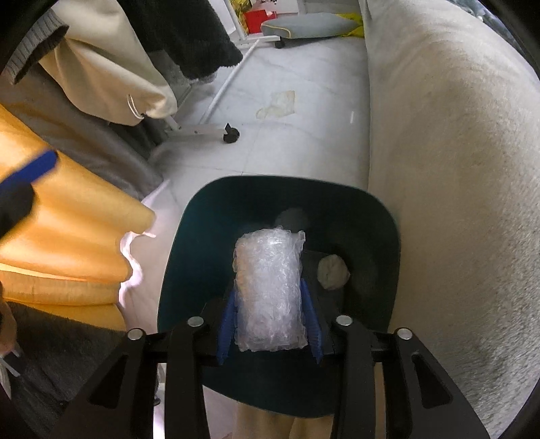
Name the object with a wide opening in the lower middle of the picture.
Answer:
A dark teal bin
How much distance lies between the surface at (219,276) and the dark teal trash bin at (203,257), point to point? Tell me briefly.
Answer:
They're about 59 mm apart.
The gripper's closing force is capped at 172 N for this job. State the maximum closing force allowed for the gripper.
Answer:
The maximum closing force allowed is 172 N.
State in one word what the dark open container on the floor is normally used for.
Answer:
Trash
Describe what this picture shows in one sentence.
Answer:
A gripper holds a crumpled, translucent whitish item over a dark bin on a pale floor, with grey fabric on the right and hanging cloth on the left.
